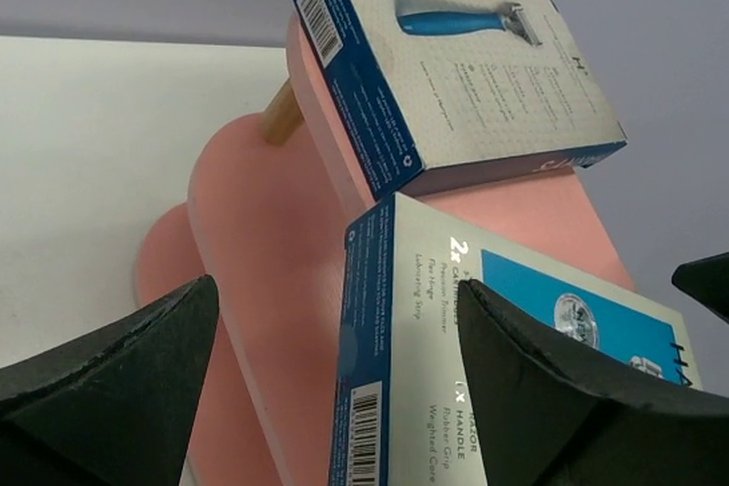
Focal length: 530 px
Q: Relative to the hand, does the white box at pixel (407,481) fall on the left or right?
A: right
Q: Is the target, the pink tier at pixel (271,207), left or right of where the fingers are?
A: left
Q: If we only count the gripper's forward direction, how far is the pink tier at pixel (271,207) from the fingertips? (in millimetres)
A: 185
